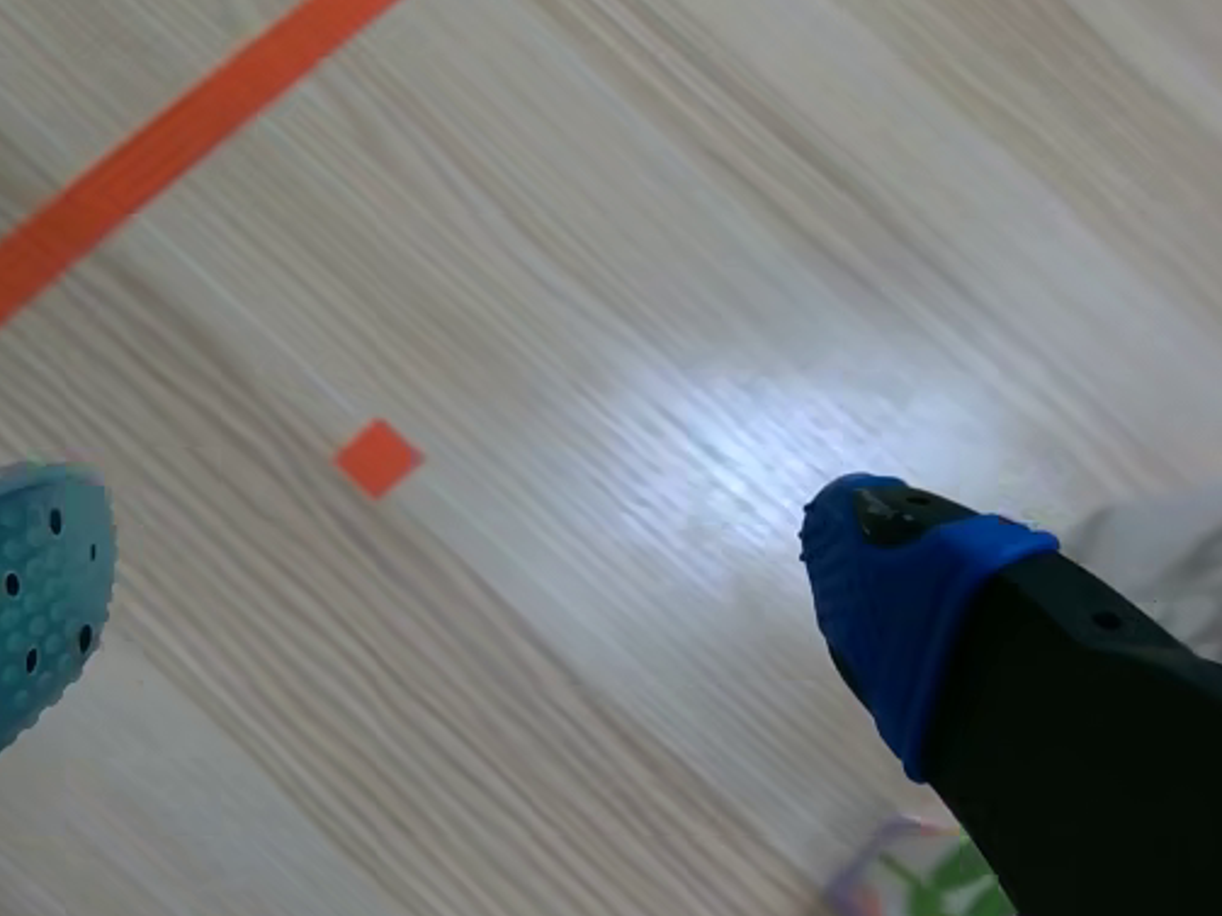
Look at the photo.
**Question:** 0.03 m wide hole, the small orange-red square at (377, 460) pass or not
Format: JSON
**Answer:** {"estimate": true}

